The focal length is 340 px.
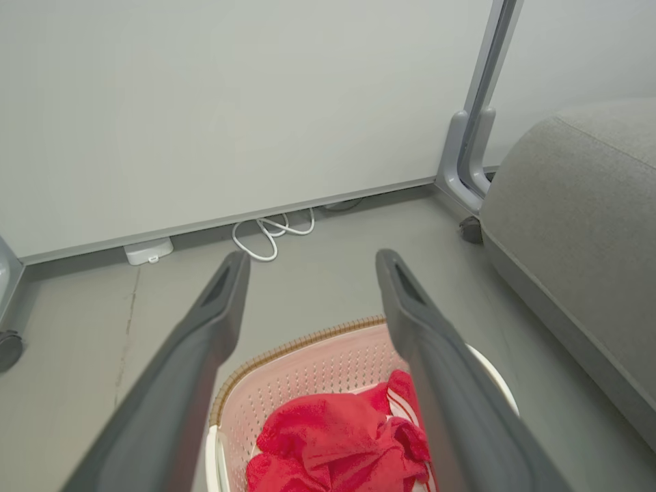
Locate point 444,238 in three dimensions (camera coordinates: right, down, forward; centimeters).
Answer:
(27.3, -1.9, 78.7)

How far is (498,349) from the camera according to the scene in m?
0.574

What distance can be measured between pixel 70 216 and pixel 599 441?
914 mm

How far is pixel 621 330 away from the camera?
0.404m

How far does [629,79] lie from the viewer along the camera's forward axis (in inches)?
32.17

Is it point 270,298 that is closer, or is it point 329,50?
point 329,50

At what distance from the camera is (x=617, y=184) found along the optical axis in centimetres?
39.4

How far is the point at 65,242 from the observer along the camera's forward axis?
2.004 feet

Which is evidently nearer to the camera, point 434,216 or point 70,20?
point 70,20

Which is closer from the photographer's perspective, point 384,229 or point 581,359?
point 581,359

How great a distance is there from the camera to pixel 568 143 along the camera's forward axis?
45.7cm

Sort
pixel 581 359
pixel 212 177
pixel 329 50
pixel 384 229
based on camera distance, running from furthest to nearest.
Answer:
pixel 384 229, pixel 212 177, pixel 329 50, pixel 581 359

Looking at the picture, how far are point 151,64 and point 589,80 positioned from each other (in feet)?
3.149

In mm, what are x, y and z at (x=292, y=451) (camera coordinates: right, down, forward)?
(-40, 229, 375)

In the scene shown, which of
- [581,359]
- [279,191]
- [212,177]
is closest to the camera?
[581,359]

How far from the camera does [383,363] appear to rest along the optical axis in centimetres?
48.3

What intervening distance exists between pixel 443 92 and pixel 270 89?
1.191ft

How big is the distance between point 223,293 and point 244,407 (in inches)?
14.09

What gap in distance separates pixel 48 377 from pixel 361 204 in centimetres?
71.8

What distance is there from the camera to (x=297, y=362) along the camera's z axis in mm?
413

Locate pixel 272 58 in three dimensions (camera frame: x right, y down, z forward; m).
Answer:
(-0.089, -0.306, 0.530)

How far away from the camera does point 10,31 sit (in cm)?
39.4
